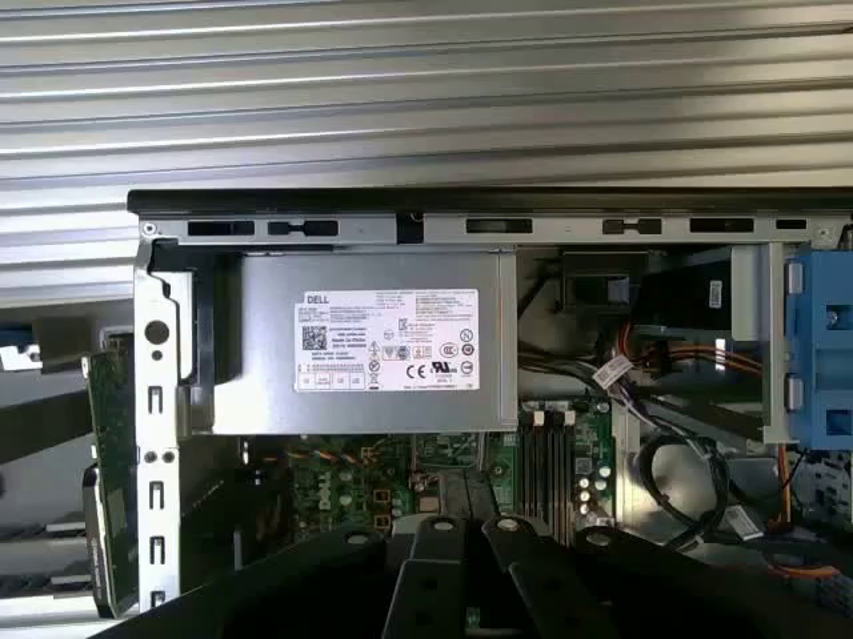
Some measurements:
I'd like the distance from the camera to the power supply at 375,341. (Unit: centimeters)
Roughly 22.3 cm.
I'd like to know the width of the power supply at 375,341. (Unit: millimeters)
About 75 mm.
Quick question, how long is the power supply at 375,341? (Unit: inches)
close to 4.6 in
